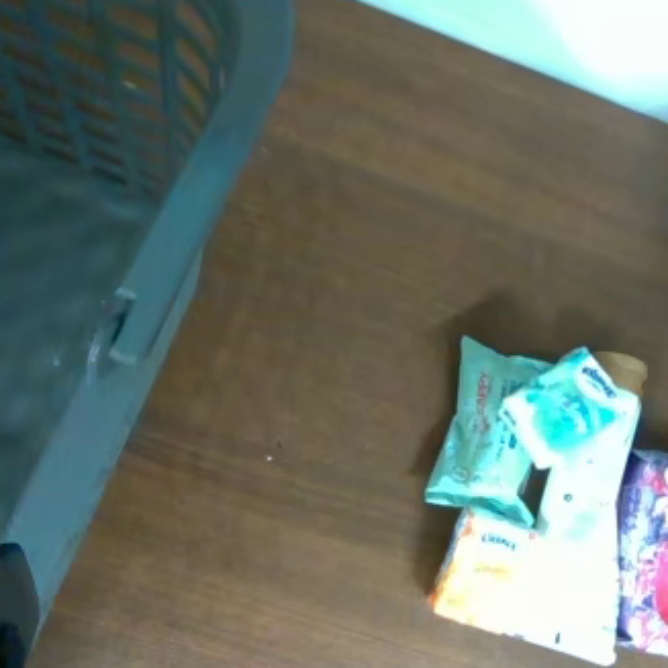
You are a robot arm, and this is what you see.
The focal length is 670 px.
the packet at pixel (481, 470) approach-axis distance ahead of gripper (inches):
12
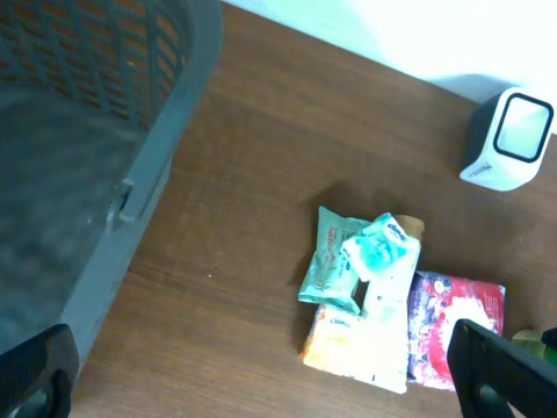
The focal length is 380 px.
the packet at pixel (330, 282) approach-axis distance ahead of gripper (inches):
12
